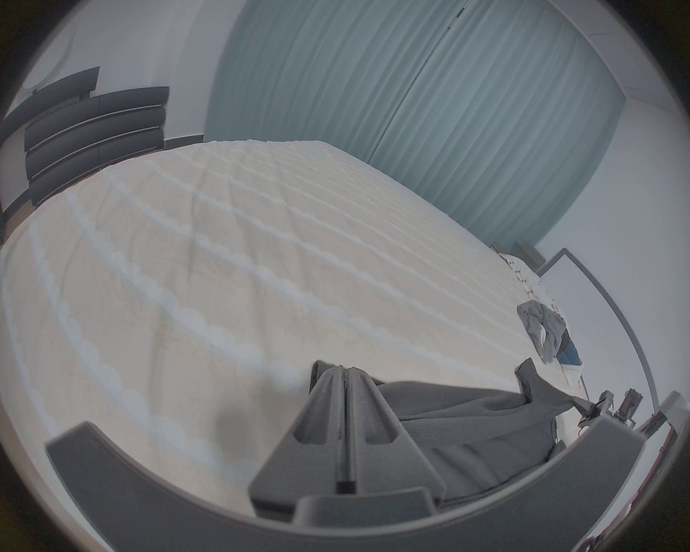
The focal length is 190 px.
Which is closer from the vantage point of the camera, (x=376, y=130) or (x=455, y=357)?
(x=455, y=357)

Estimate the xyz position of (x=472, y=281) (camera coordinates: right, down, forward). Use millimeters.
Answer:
(353, 16, 447)

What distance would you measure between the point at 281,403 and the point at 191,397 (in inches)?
2.48

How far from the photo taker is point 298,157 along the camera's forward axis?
533mm

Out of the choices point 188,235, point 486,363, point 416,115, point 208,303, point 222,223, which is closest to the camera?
point 208,303

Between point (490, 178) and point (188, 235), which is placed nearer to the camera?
point (188, 235)

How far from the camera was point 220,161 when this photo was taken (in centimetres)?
31.2

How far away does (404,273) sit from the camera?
0.307 meters

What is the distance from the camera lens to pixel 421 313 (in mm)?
255

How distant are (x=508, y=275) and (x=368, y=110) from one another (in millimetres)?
1434

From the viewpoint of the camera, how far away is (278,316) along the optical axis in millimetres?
161

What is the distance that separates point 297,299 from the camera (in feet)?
0.599

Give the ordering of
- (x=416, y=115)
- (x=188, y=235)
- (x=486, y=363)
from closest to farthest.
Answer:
1. (x=188, y=235)
2. (x=486, y=363)
3. (x=416, y=115)

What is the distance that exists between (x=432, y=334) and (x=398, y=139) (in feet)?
4.749

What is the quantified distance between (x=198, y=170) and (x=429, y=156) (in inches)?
57.68

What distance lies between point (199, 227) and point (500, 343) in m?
0.557

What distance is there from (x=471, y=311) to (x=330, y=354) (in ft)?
1.060

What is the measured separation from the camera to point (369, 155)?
4.139ft

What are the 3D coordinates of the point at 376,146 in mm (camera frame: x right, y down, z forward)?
(248, -971, 1221)

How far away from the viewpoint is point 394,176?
4.319 ft

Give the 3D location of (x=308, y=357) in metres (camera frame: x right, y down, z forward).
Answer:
(-0.029, 0.069, 0.149)

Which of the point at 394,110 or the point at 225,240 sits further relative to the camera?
the point at 394,110

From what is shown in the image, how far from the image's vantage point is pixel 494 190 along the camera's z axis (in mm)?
1169
